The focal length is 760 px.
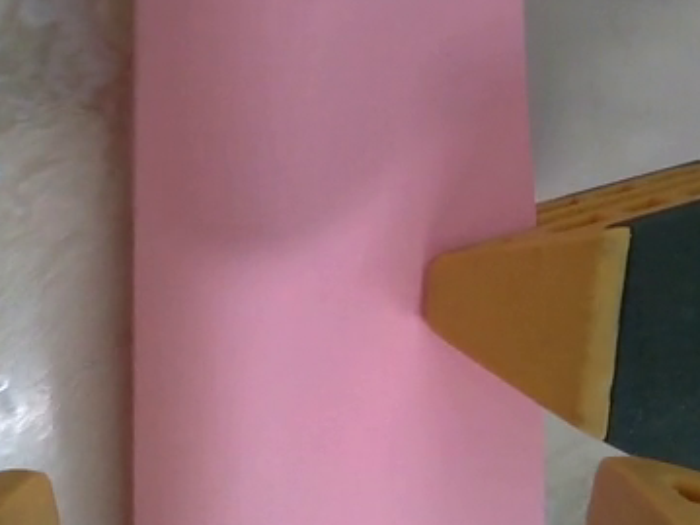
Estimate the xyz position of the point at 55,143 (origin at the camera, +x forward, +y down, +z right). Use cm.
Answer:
(11.8, -1.9, -4.7)

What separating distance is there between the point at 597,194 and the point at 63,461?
0.389ft

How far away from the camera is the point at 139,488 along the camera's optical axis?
14.2 centimetres

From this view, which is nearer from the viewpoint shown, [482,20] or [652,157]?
[482,20]

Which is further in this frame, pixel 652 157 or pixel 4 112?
pixel 652 157

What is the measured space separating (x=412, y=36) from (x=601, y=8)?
124 mm

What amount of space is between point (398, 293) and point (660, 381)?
0.05 metres

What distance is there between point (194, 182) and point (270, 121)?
16mm

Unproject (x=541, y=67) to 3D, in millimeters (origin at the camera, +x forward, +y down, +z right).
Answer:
(215, -55, 54)

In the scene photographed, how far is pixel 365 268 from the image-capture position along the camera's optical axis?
0.14 m

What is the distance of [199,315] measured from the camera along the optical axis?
0.13 m

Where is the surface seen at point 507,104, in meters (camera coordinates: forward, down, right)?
(0.148, -0.031, 0.031)

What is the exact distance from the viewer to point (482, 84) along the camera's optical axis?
14.5 centimetres

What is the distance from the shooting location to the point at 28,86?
0.369 feet

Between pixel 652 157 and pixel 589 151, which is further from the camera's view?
pixel 652 157

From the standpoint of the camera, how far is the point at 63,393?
5.09 inches

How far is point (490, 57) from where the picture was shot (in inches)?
5.70

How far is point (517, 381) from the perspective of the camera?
5.24 inches

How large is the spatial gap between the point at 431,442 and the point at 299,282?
4.6 centimetres

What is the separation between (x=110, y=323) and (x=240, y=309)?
0.02 m

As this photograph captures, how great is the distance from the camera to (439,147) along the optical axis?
0.466 feet

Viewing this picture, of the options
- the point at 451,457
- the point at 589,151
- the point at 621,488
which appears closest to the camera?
the point at 621,488

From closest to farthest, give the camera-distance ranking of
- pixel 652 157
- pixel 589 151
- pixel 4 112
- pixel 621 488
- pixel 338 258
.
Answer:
pixel 621 488 < pixel 4 112 < pixel 338 258 < pixel 589 151 < pixel 652 157
